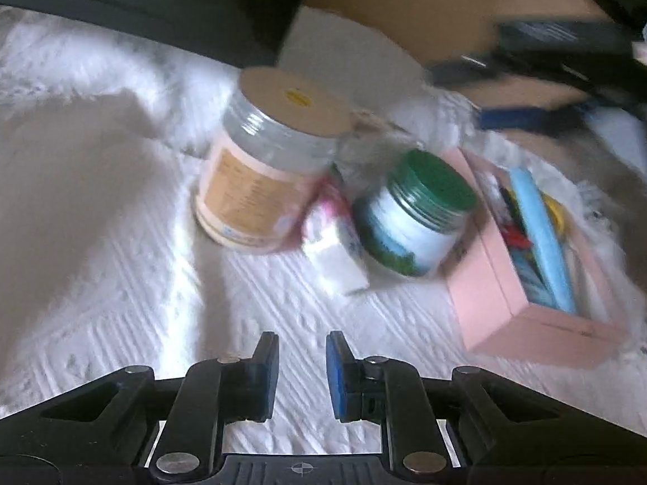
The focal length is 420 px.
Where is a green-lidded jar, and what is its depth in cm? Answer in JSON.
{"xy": [416, 218], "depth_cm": 27.6}
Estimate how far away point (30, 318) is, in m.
0.18
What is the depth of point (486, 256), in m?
0.30
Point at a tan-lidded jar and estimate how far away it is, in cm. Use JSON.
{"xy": [265, 173], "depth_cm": 22.6}
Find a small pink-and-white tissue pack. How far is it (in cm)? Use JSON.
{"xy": [335, 245], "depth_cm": 24.6}
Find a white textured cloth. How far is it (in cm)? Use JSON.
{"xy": [19, 234], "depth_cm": 19.4}
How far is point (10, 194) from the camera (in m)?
0.19
